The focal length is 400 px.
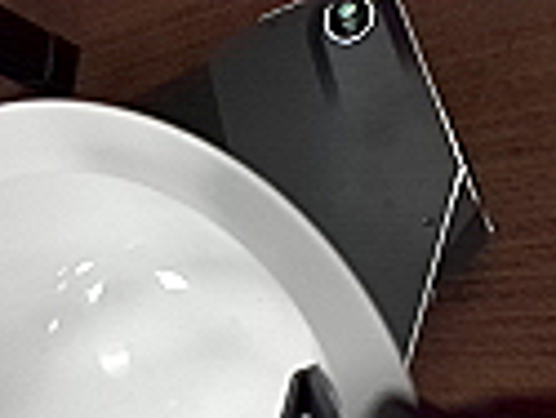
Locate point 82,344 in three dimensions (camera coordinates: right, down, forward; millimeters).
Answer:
(-76, 53, 156)

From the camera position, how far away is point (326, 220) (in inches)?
15.96

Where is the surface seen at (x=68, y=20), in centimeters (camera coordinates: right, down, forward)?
(-42.5, -38.5, 81.7)

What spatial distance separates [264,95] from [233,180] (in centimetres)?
35.1

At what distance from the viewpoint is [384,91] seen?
406 mm

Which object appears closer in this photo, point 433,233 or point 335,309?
point 335,309

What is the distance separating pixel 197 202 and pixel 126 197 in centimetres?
3.3

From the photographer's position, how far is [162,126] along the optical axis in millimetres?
119

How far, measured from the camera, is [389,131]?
1.310 feet

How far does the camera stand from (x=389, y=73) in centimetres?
40.7

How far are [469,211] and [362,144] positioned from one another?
119 millimetres

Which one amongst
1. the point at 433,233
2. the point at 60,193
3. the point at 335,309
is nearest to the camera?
the point at 335,309

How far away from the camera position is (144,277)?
15.9 cm

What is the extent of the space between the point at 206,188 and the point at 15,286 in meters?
0.091

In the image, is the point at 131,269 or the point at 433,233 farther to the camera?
the point at 433,233

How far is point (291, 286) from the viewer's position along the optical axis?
13.1 cm

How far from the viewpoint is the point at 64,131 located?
13.1 cm

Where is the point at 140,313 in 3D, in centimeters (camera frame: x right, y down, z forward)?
(-5.4, 4.1, 15.8)

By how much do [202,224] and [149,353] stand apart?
56 millimetres

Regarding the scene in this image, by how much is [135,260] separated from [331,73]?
13.20 inches

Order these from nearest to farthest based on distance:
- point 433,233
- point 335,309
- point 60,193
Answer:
point 335,309 → point 60,193 → point 433,233

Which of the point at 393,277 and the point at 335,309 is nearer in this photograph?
the point at 335,309

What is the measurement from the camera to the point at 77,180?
0.147 metres
